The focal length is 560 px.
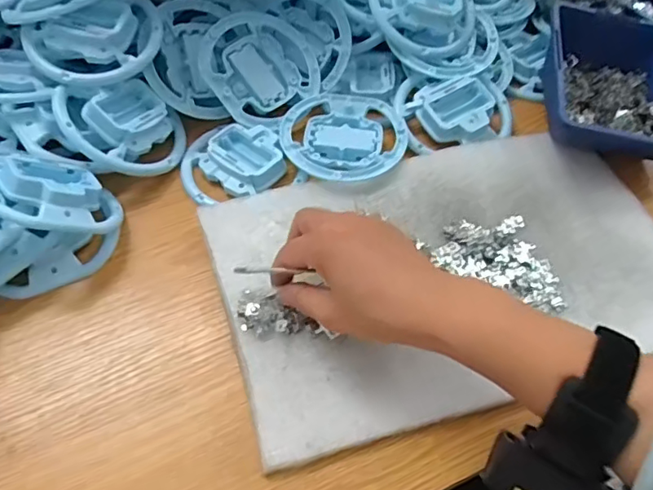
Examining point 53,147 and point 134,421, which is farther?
point 53,147

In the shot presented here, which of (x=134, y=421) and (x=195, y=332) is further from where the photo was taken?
(x=195, y=332)

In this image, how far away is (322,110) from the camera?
1.686 ft

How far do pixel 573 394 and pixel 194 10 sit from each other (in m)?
0.430

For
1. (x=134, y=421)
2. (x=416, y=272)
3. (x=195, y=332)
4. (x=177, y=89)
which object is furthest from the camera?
(x=177, y=89)

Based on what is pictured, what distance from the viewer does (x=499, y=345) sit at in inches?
11.26

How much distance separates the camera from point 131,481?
32.5 centimetres

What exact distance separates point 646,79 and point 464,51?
0.163 meters

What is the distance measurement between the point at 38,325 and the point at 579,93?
0.468 metres

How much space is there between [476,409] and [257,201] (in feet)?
0.722

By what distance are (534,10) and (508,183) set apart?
0.225m

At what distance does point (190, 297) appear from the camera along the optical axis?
0.399 meters

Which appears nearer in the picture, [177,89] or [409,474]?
[409,474]

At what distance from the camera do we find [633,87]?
49.4 centimetres

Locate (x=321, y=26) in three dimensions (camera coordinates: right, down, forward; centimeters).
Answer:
(-0.4, -19.9, 51.3)

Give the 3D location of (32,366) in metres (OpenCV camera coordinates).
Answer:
(-0.191, 0.079, 0.364)

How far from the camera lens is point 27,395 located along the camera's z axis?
13.85 inches

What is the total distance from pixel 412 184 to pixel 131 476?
0.943 ft

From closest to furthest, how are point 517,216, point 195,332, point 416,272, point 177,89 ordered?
point 416,272, point 195,332, point 517,216, point 177,89

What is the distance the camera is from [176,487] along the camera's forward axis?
0.323m

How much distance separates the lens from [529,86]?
0.528 m

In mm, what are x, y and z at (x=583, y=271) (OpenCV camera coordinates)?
(187, 20, 407)

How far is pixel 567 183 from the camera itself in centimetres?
45.5
